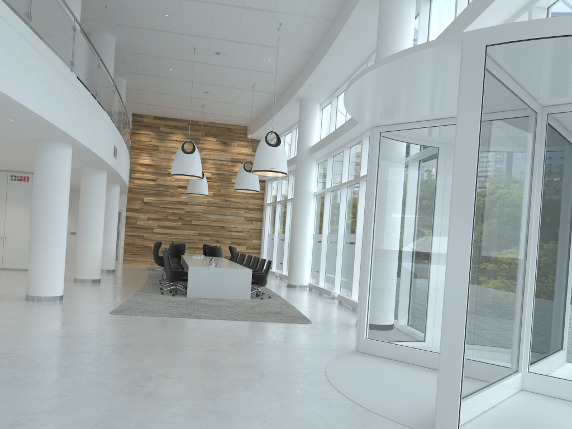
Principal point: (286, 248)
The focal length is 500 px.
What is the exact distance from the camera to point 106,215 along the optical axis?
55.6 ft

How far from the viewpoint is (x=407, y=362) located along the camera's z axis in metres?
6.37

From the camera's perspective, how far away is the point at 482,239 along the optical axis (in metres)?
3.76

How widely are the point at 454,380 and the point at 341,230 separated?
10.1 metres

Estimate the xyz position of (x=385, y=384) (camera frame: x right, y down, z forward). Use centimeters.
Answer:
(107, 145, 530)

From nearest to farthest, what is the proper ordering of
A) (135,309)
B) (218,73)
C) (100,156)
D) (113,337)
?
(113,337), (135,309), (100,156), (218,73)

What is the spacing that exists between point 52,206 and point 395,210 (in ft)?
21.7

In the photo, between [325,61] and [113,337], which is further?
[325,61]

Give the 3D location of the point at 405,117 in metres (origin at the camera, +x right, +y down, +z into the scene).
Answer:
(1.50, -1.66, 6.22)

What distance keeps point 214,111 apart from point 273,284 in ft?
27.2

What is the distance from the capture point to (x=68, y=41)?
28.2 ft

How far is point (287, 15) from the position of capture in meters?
11.5

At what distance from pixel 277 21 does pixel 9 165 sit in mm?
8497

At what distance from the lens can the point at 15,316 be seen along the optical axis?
779 centimetres

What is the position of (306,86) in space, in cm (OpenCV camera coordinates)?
(63, -486, 1481)

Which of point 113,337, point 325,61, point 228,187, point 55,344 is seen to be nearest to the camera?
point 55,344

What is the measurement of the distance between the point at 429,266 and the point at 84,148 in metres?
7.57

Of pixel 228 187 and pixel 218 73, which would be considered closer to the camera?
pixel 218 73

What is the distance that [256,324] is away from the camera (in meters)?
8.53

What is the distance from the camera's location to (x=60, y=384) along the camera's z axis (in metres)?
4.57

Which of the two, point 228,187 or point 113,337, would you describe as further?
point 228,187

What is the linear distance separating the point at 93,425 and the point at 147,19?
11201 millimetres

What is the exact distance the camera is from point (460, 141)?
12.7 feet
